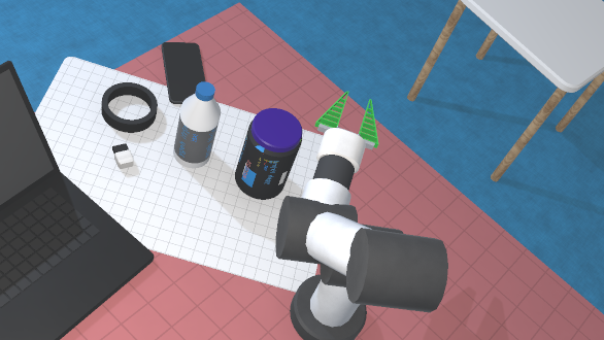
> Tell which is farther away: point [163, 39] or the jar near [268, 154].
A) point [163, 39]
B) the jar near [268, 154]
A
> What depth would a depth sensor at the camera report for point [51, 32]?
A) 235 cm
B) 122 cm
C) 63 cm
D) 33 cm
A
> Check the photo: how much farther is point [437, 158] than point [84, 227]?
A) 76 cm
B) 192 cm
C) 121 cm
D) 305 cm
C
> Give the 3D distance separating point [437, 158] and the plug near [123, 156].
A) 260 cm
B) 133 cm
B
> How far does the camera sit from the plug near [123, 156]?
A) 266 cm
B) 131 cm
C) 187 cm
B
